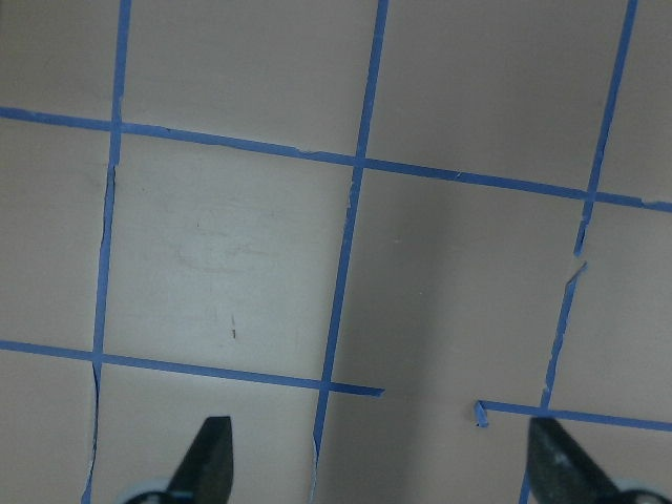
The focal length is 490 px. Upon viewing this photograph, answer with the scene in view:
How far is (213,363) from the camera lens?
0.512 m

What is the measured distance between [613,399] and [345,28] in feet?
1.574

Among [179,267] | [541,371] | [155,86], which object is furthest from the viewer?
[541,371]

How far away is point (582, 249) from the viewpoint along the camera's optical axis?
19.97 inches

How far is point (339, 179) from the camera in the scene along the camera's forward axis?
0.481 m

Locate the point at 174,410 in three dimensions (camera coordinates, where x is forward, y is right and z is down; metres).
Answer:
(0.521, -0.180, 0.169)

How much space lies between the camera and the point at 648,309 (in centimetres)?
52.5

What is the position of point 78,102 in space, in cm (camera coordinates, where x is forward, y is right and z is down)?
(45.7, -24.8, -13.8)

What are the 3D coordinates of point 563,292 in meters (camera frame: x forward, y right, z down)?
(0.515, 0.229, 0.044)

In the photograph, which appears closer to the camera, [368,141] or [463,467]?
[368,141]

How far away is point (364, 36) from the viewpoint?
1.487ft

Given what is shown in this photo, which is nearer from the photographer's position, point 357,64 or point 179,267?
point 357,64

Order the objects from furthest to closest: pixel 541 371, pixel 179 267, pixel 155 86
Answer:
pixel 541 371 > pixel 179 267 > pixel 155 86

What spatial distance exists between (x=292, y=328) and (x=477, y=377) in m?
0.205

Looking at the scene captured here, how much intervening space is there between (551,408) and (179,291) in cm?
41.8

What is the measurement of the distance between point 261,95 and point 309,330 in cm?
23.7

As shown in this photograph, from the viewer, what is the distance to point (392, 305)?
0.508m

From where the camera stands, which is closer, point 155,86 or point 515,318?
point 155,86

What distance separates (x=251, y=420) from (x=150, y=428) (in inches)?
4.26

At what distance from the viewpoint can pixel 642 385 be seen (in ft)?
1.765

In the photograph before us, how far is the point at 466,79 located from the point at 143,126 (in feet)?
1.015

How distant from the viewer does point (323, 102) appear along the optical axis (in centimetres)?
46.5

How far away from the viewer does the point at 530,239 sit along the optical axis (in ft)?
1.648
